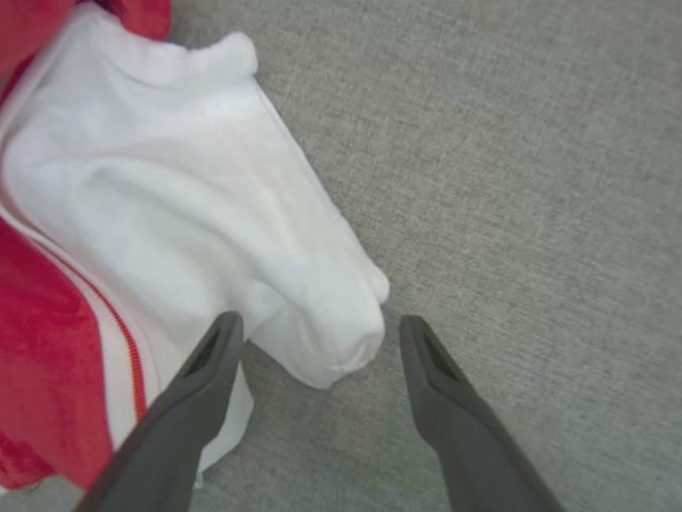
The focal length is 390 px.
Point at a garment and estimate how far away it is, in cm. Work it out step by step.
Location: (143, 165)
Edge pixels: (74, 270), (295, 144)
Apparent span = sqrt((295 - 74)^2 + (270 - 144)^2) = 254 px
Real span ≈ 7.4 cm
Depth = focal length * real span / apparent span = 390 * 7.4 / 254 = 11.4 cm
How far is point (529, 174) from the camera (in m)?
0.117
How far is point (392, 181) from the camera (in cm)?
11.9
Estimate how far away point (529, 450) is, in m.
0.114
